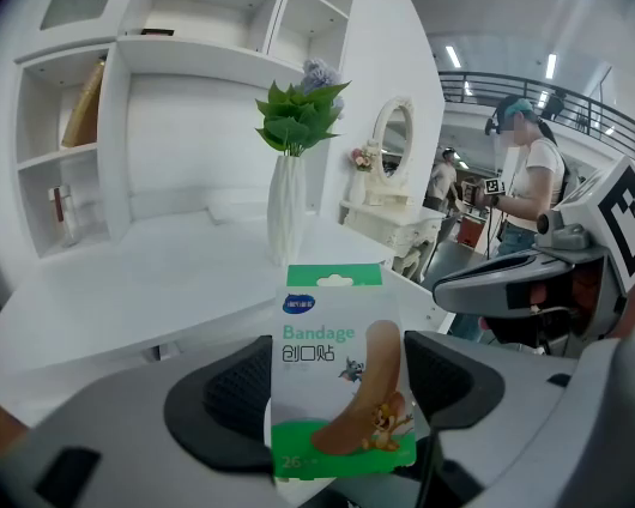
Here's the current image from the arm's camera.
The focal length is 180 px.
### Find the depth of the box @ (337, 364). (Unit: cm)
Approximately 8.0 cm.

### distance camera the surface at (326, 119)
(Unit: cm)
Approximately 24.3 cm.

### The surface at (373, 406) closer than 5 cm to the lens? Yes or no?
No.

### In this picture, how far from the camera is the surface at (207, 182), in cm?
Approximately 61.8 cm.

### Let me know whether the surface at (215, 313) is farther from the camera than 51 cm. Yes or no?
No.

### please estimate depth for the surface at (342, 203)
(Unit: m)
Approximately 1.111 m.

